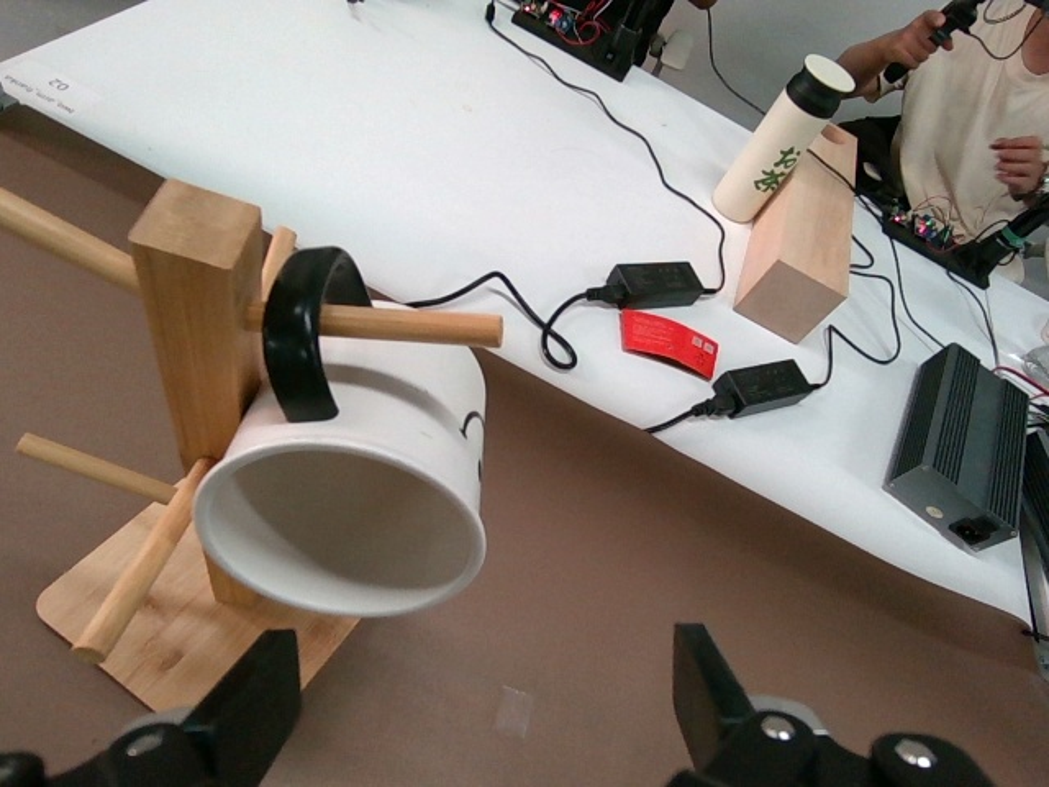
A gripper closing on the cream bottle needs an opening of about 6cm.
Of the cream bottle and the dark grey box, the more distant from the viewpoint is the cream bottle.
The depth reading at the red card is 70cm.
